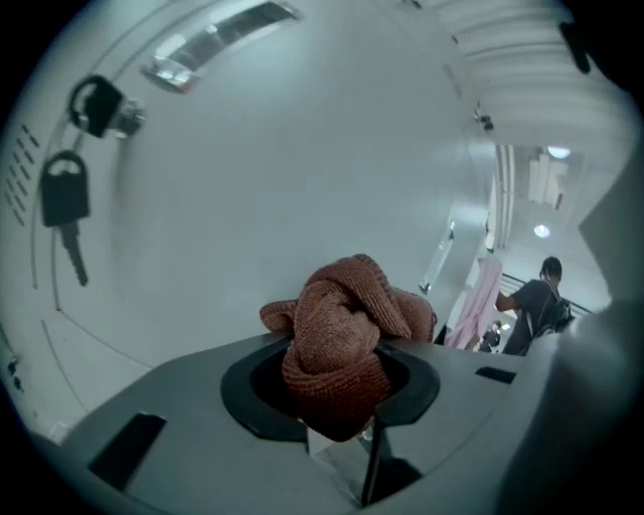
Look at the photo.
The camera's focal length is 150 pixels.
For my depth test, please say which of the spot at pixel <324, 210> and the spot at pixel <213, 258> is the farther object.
the spot at pixel <324, 210>
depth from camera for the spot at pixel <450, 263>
about 219 mm
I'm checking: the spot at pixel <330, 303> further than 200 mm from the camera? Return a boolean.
false
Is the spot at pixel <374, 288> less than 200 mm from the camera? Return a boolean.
true
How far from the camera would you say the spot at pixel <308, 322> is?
about 71 mm
